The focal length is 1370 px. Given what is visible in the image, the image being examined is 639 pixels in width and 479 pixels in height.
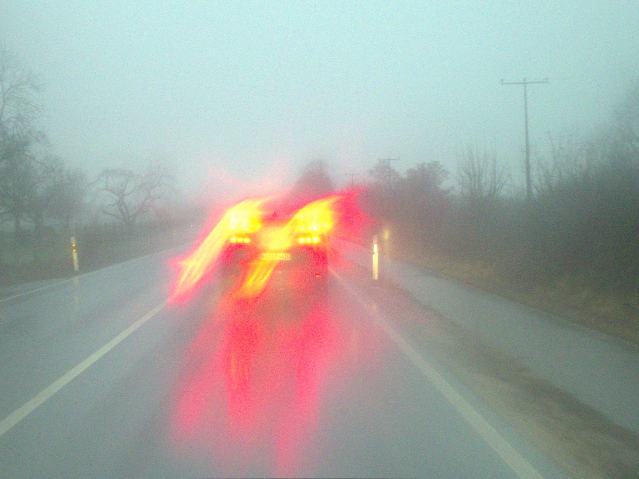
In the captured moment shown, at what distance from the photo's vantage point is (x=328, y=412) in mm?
21280

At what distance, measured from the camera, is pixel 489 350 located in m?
17.3

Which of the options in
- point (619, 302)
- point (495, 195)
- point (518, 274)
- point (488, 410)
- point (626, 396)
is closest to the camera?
point (488, 410)

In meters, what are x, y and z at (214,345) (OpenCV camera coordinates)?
(-1.62, 1.63, 21.17)

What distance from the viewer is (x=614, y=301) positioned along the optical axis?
24995 mm

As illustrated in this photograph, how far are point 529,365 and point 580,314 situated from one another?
27.0 ft

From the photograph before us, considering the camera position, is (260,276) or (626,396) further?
(260,276)

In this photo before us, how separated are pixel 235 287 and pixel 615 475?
13267 mm

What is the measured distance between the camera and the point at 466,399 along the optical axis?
11.3 m

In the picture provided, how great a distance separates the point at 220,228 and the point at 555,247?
12.4 metres

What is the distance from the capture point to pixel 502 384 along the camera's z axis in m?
13.2

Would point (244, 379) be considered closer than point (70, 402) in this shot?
No

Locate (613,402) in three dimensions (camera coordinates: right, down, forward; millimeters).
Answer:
(2684, 1485, 12549)

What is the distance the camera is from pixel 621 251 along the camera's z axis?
27368mm

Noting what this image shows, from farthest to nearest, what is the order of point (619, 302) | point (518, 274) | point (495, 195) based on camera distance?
point (495, 195) > point (518, 274) > point (619, 302)

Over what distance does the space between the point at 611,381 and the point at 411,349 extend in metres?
2.51

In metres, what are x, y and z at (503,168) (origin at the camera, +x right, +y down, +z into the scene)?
(5.97, -2.28, 44.52)

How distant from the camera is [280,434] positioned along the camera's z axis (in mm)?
21151

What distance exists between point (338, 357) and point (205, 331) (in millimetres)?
2115

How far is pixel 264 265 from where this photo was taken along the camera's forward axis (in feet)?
69.7

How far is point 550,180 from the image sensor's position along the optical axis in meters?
33.5

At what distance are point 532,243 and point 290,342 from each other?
14.8m
